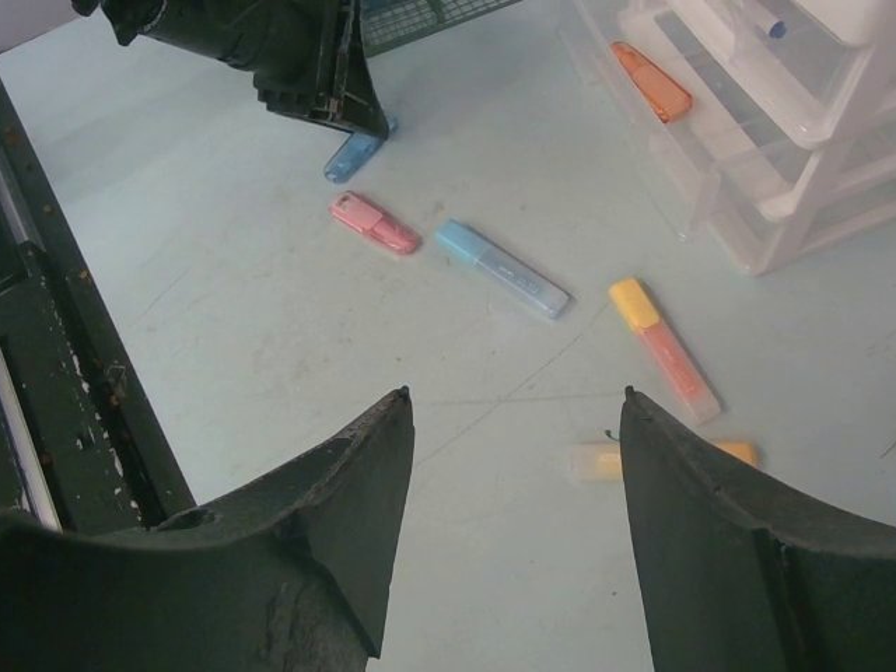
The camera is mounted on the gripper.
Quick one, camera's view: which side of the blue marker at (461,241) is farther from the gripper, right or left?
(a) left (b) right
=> a
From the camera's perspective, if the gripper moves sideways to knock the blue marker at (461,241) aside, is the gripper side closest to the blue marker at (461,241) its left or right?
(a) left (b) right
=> a
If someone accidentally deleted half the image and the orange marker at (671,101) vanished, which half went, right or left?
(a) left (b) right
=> b
